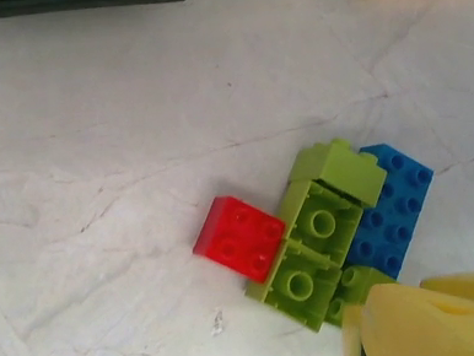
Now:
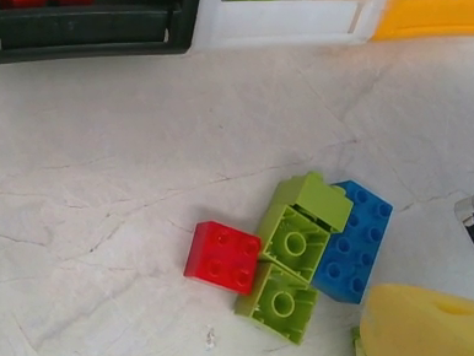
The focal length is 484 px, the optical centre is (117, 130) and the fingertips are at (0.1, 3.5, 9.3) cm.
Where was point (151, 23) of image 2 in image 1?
out of view
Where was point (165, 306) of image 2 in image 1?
[166, 289]
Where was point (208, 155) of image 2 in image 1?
[214, 118]
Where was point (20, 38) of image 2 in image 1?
out of view
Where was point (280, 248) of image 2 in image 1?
[306, 230]
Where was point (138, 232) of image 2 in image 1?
[135, 209]
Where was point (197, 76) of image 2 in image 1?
[200, 27]
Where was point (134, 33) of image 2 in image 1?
out of view
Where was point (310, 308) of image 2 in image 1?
[331, 290]
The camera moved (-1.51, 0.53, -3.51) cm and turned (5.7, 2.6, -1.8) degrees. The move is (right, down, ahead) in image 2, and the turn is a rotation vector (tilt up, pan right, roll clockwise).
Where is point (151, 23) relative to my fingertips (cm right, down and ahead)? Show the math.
Match in image 1: out of view, so can't triangulate
Depth ≈ 26.0 cm
Right of the camera = (x - centre x) * depth / focal length = (151 - 117) * 26.0 / 484 = 1.8 cm
Down from the camera = (y - centre y) * depth / focal length = (23 - 130) * 26.0 / 484 = -5.7 cm
Offset = (right, down, depth) - fingertips = (1.8, -5.7, 26.0) - (0.1, 3.5, 9.3) = (1.7, -9.2, 16.7) cm
Is that point where the fingertips would close? no
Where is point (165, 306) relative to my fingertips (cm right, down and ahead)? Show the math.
Match in image 1: (166, 289)
Lens distortion: small
Without the rotation = (166, 289) rotated by (-5.7, -2.6, 1.8) degrees = (139, 345)
Shift in y = 345 - 306 = 39 px
Pixels from centre = 345 - 130 = 215 px
Depth = (focal length * move down - pixels from centre * move ahead) / shift = (484 * 0.53 - 215 * (-3.51)) / 39 = (256.52 - (-754.65)) / 39 = 1011.17 / 39 = 25.9 cm
Right of the camera = (x - centre x) * depth / focal length = (165 - 117) * 25.9 / 484 = 2.6 cm
Down from the camera = (y - centre y) * depth / focal length = (306 - 130) * 25.9 / 484 = 9.4 cm
Offset = (right, down, depth) - fingertips = (2.6, 9.4, 25.9) - (0.1, 3.5, 9.3) = (2.5, 5.9, 16.6) cm
Is that point where the fingertips would close? no
